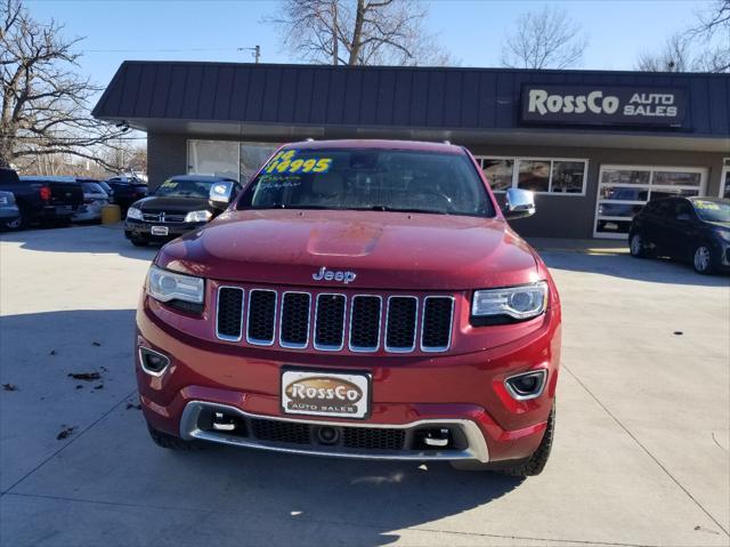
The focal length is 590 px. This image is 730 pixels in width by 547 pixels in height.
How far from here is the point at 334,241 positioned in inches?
107

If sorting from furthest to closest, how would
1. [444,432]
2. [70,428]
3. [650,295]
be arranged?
[650,295] → [70,428] → [444,432]

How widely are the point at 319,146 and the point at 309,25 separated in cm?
3366

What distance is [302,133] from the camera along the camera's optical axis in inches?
669

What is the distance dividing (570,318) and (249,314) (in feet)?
18.0

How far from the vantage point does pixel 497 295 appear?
2488 mm

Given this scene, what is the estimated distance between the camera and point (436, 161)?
4.12m

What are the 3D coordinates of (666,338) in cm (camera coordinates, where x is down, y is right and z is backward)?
(70, 323, -631)

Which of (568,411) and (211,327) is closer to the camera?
(211,327)

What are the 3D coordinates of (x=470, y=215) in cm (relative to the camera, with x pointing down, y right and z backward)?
(-35, 64, -357)

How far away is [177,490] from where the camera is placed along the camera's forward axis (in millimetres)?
2898

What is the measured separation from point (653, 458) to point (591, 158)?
15656mm

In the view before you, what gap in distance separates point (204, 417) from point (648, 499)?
87.3 inches

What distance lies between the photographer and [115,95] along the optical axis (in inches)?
604

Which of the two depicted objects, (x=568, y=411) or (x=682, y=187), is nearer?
(x=568, y=411)

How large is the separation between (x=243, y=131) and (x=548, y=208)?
9.38m

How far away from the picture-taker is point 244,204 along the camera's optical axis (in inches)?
151

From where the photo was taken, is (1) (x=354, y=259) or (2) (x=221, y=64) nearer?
(1) (x=354, y=259)

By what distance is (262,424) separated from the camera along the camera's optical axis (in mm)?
2525

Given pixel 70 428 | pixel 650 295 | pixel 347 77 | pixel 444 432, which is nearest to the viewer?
pixel 444 432

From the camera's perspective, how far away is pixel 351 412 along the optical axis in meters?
2.39

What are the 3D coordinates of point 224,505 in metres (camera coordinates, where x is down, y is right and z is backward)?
(1.09, -0.67, -2.79)

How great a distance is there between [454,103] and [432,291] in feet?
43.2
